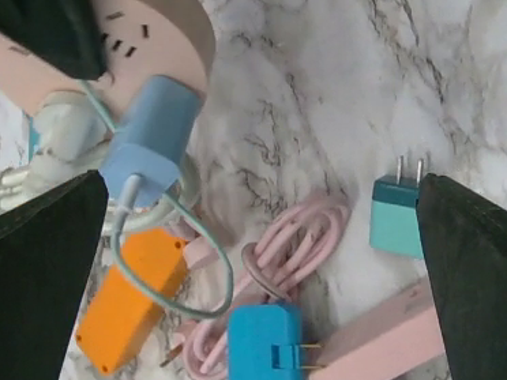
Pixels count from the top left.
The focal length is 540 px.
Q1. If the gripper pushed the blue plug at pixel (149, 145) sideways away from itself, which way would the blue plug at pixel (149, 145) slide, left or right, from the camera's view?
A1. left

Q2. Want the blue plug at pixel (149, 145) closer to the image centre? Push it from which side, right or left?
A2. left

Q3. If the aim is to nudge the small blue adapter at pixel (266, 365) so it ends up nearer the teal plug at pixel (394, 233), should the gripper contact the small blue adapter at pixel (266, 365) on its left or right side from the camera's perspective?
A3. left

Q4. If the robot pushed the small blue adapter at pixel (266, 365) sideways toward the teal plug at pixel (394, 233), would it push to the left or right, as seen by the camera?
A4. right

